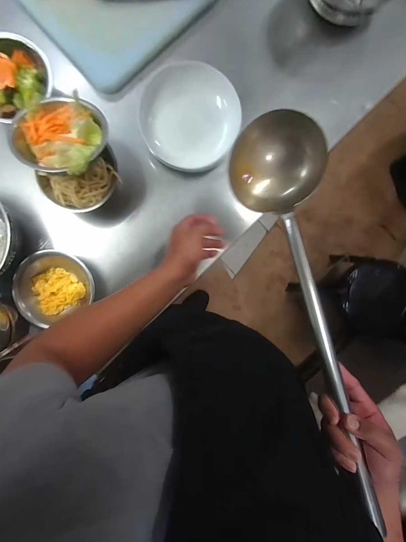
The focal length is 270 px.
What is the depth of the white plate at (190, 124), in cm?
60.8
